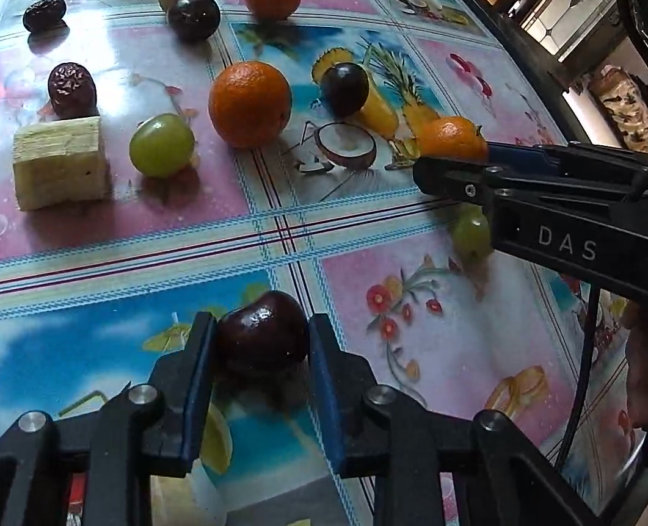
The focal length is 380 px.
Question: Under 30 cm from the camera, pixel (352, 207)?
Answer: Yep.

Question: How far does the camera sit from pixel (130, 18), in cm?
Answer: ~15.9 cm.

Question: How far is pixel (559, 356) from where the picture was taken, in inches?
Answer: ~7.4 in.

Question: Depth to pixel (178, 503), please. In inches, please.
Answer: ~4.0 in.

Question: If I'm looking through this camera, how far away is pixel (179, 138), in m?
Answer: ~0.127 m.

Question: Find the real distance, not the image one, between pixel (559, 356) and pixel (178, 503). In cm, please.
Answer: ~20.7 cm.

